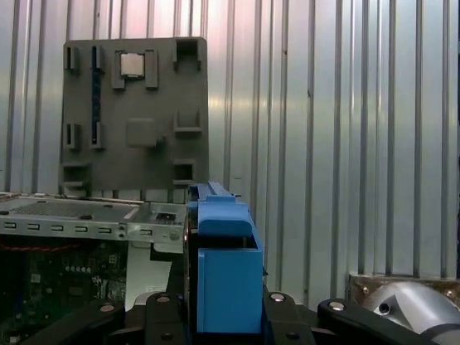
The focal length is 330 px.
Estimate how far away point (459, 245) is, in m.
0.474
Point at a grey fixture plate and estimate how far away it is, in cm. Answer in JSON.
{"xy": [137, 112], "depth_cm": 47.2}
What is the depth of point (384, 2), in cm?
48.7
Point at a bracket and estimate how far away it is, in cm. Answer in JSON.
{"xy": [225, 270], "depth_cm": 10.9}
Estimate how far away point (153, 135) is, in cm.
33.3
